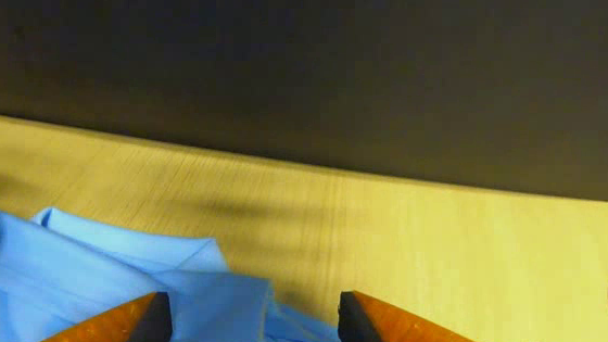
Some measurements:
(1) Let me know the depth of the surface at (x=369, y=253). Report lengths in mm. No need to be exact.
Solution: That's 235 mm.
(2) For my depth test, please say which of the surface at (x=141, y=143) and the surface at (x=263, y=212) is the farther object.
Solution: The surface at (x=141, y=143) is further.
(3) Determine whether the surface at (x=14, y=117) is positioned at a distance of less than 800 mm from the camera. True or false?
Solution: true
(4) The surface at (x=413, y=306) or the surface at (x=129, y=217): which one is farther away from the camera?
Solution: That's the surface at (x=129, y=217).
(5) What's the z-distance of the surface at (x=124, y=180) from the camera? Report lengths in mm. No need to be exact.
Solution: That's 268 mm.
